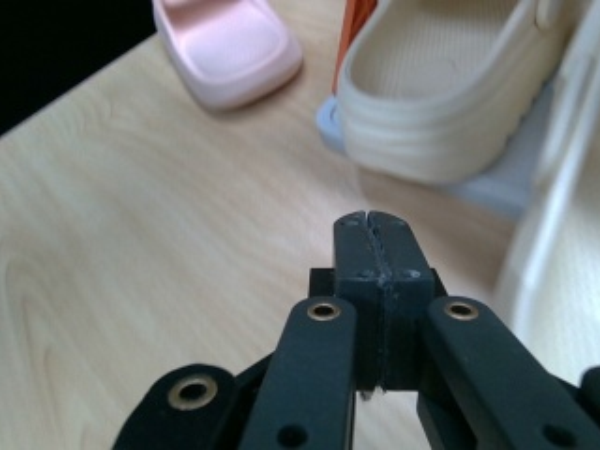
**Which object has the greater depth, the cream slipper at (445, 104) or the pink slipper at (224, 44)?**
The pink slipper.

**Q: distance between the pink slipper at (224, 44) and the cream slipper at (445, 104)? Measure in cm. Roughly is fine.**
22 cm.

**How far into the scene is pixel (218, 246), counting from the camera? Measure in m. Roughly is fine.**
0.24 m.

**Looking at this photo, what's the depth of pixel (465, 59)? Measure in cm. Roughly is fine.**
20 cm.

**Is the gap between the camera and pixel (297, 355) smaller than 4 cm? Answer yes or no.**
No.

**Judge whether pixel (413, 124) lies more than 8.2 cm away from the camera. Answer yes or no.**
Yes.

